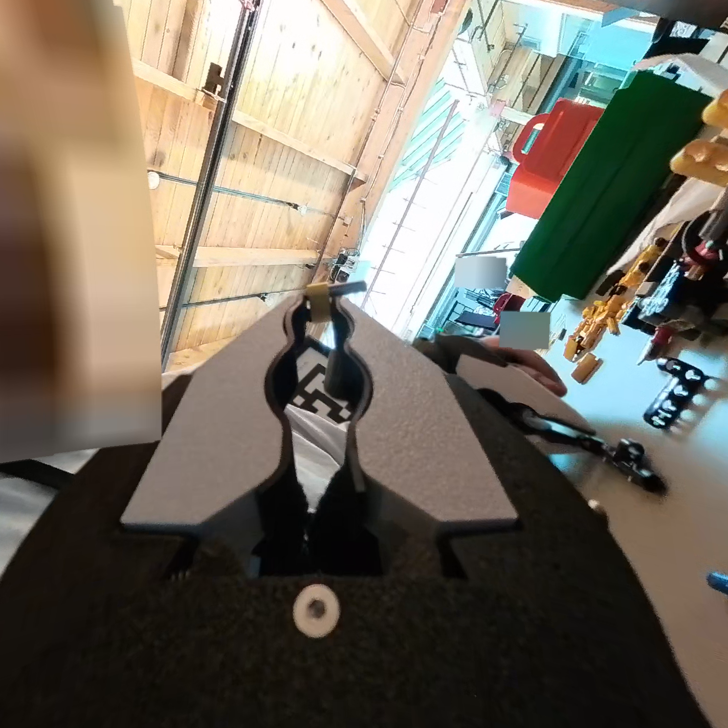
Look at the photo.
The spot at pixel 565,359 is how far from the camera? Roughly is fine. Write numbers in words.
Forty-seven centimetres

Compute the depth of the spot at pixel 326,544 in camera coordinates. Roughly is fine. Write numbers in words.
Twenty-one centimetres

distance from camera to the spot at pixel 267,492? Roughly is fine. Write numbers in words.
Seven centimetres

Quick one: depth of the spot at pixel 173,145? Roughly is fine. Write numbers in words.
Two hundred eighty-two centimetres

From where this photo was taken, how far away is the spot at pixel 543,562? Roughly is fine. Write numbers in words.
Six centimetres

